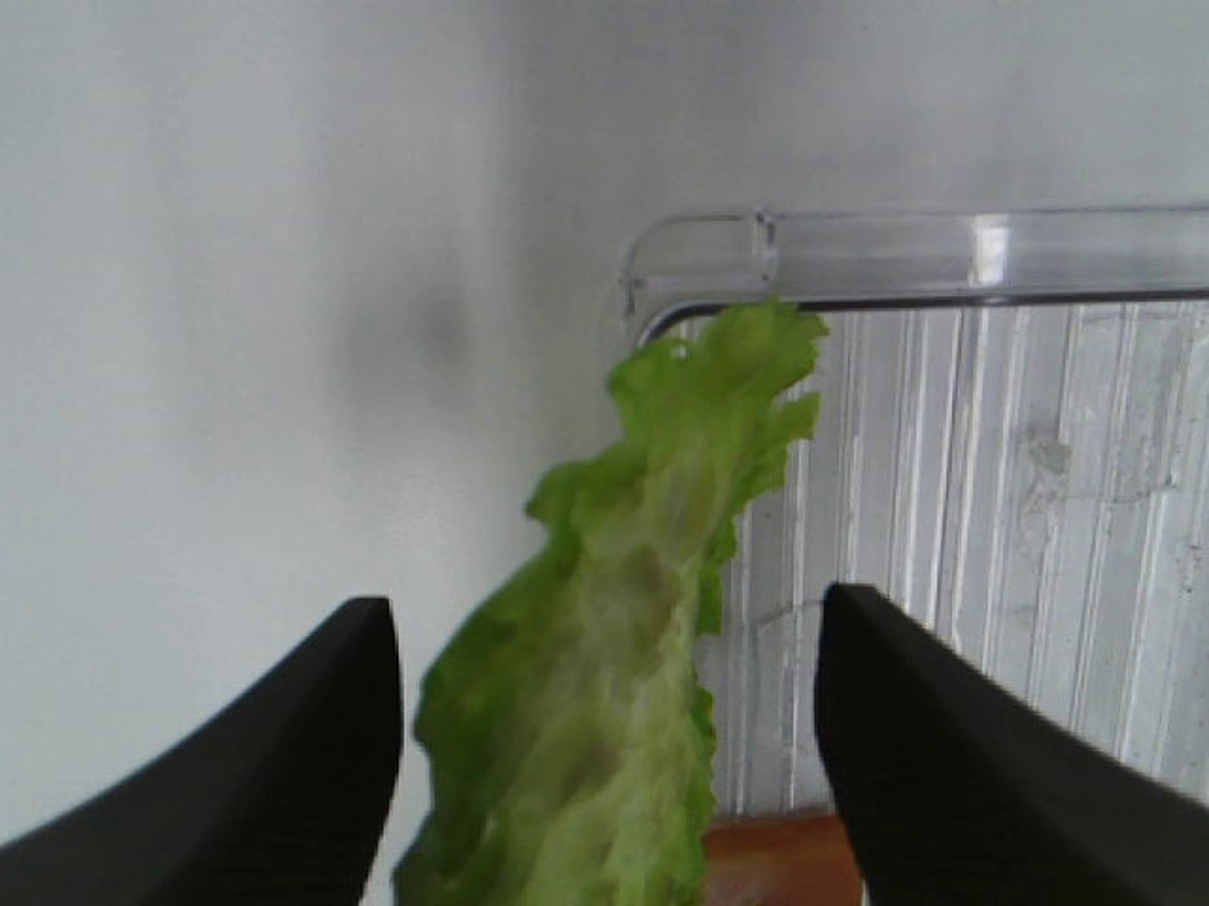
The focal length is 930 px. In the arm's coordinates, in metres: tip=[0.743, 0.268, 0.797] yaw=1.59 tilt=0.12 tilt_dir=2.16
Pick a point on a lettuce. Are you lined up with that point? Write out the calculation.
Lettuce: at (563, 725)
Going straight down, the gripper lands at: (600, 656)
Offset right in the image ≈ -0.006 m
Offset up in the image ≈ 0.000 m
Image right, in the arm's axes = (cos(yaw), sin(yaw)) = (cos(1.59), sin(1.59)) = (-0.019, 1.000)
Image up, in the arm's axes = (-sin(yaw), cos(yaw)) = (-1.000, -0.019)
Move = offset right * image right + offset up * image up = -0.006 * (-0.019, 1.000) + 0.000 * (-1.000, -0.019) = (0.000, -0.006) m
Target = tip + move = (0.743, 0.268) + (0.000, -0.006) = (0.743, 0.262) m
Length of the move = sqrt(0.000^2 + (-0.006)^2) = 0.006 m
Lined up (within 0.02 m)? 0.006 < 0.02, so yes
